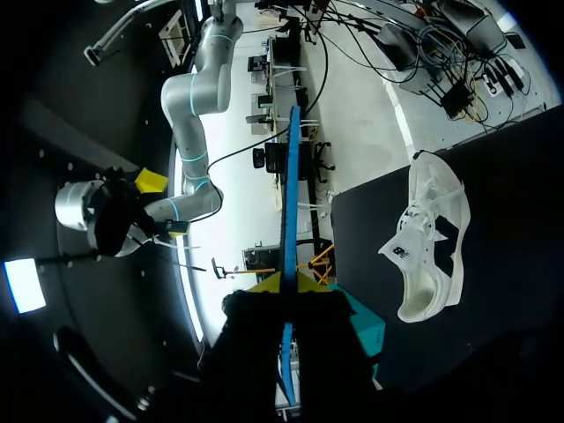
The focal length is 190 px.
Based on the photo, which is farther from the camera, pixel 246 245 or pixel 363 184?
pixel 246 245

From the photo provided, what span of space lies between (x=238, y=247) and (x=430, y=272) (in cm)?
318.9

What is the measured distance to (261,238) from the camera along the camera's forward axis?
321.8cm

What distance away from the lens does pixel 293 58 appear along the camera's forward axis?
3357 mm

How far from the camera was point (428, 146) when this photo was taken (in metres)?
0.891

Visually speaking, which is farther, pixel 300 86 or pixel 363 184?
pixel 300 86

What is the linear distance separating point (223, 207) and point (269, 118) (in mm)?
1799

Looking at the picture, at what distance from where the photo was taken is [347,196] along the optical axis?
663mm

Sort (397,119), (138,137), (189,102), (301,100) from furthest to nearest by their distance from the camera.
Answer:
(301,100) > (138,137) > (397,119) > (189,102)

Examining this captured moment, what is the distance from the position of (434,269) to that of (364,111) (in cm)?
187.7

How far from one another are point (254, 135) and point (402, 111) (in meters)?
2.807

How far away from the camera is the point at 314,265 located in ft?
8.551

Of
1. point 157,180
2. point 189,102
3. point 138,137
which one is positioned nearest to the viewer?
point 157,180

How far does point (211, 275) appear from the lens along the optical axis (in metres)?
3.039

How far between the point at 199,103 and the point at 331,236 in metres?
2.764

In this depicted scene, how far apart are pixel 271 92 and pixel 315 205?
7.311 feet

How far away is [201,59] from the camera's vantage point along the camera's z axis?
35.0 centimetres

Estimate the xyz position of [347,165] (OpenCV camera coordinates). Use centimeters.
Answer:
(75.2, -51.5, 215.1)

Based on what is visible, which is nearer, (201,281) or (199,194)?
(199,194)

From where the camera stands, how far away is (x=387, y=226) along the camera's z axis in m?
0.433

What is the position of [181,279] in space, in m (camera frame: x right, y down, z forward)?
(-1.805, 1.245, 2.647)

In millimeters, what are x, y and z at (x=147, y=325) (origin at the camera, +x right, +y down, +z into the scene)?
(-2439, 2083, 2059)

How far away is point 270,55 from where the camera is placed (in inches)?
114.01
